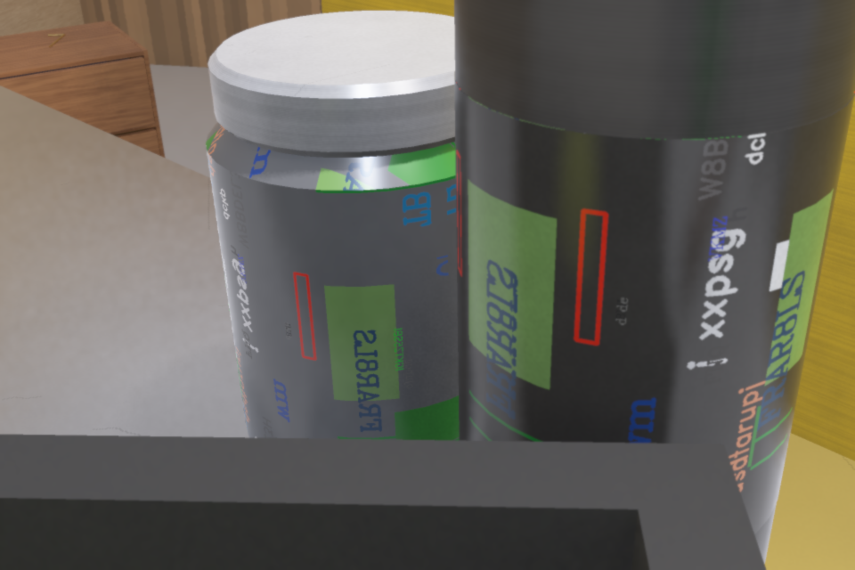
Estimate the camera's range to the jar at [340, 223]. I need it in millimetres. Roughly is fine. Return JSON. -> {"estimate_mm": 197}
Give an estimate of the distance between pixel [817, 340] and the jar at [340, 223]. I need it in millimetres. Roughly is fine. Return JSON. -> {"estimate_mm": 419}
Please give distance of pixel [640, 401] from pixel [717, 288]. I need it in millimetres. Roughly is fine. Return JSON. -> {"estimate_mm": 21}
Checking: how far is pixel [656, 328] from my camera right now? I need it in millimetres. Roughly is fine. Return JSON. -> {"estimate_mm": 138}
Ranking pixel [817, 340] and pixel [640, 401] by distance from the camera, which comes out farther? Return JSON. -> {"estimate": "pixel [817, 340]"}
Tell me the distance from the viewpoint to pixel [534, 540]. I need it in millimetres. Roughly is fine. Return JSON. -> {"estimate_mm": 126}
distance pixel [534, 540] and pixel [704, 220]
I need it in millimetres. Roughly is fine. Return JSON. -> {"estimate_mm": 48}
the depth at pixel [738, 150]? I need it in millimetres. Roughly is fine. Return JSON. -> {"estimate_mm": 126}
